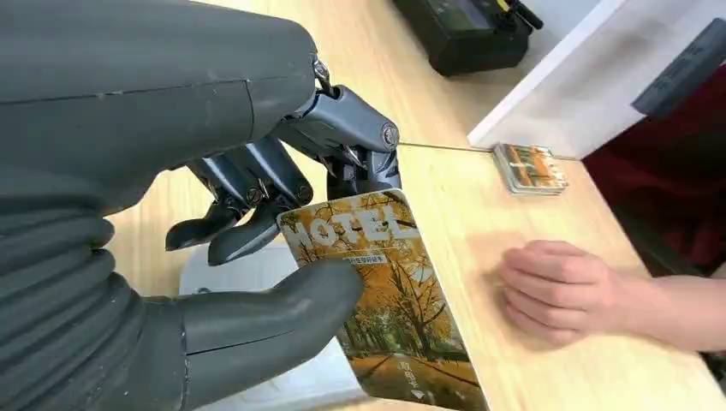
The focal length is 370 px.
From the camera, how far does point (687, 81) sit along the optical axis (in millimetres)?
248

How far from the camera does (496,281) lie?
266 mm

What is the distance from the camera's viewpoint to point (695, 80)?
0.25 metres

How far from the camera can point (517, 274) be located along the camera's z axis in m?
0.24

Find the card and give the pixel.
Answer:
(384, 300)

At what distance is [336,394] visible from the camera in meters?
0.17

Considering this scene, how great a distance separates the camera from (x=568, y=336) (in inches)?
8.96

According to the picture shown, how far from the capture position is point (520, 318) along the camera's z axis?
240mm

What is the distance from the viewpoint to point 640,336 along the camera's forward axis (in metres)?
0.29
